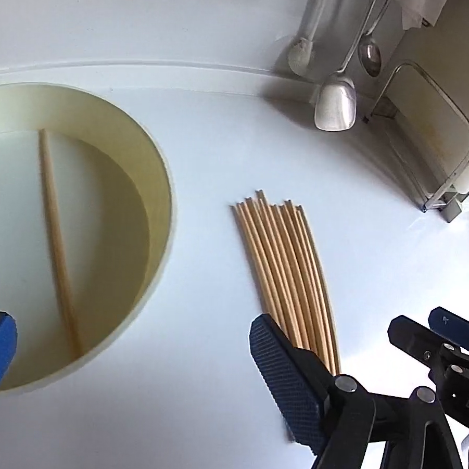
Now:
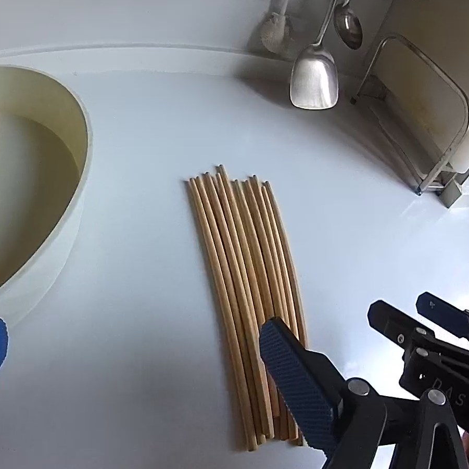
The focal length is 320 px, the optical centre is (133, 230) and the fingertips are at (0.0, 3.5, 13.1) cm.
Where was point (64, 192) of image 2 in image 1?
[136, 222]
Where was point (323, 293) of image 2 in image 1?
[354, 312]
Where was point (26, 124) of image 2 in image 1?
[77, 145]
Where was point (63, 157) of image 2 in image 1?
[123, 182]
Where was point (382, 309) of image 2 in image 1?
[405, 325]
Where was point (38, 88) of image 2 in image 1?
[93, 110]
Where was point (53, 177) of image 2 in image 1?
[117, 203]
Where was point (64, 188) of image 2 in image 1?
[134, 217]
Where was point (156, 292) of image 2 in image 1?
[218, 315]
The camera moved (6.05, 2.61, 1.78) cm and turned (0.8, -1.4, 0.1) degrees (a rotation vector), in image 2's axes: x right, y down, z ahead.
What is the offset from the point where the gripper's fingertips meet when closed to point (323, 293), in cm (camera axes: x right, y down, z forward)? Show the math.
Match in image 1: (354, 312)
Lens distortion: too large to triangulate
Estimated depth: about 24.0 cm
Right of the camera: about 16.5 cm
Down from the camera: about 5.5 cm
Offset = (right, down, depth) - fingertips = (16.5, 5.5, 24.0) - (0.0, 3.5, 13.1) = (16.5, 2.0, 10.9) cm
Between the fingers? no
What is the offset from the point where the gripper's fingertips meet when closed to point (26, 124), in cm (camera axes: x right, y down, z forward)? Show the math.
Match in image 1: (77, 145)
Lens distortion: too large to triangulate
Estimated depth: about 29.9 cm
Right of the camera: about -10.9 cm
Down from the camera: about -10.7 cm
Offset = (right, down, depth) - fingertips = (-10.9, -10.7, 29.9) - (0.0, 3.5, 13.1) = (-10.9, -14.2, 16.8) cm
Between the fingers? no
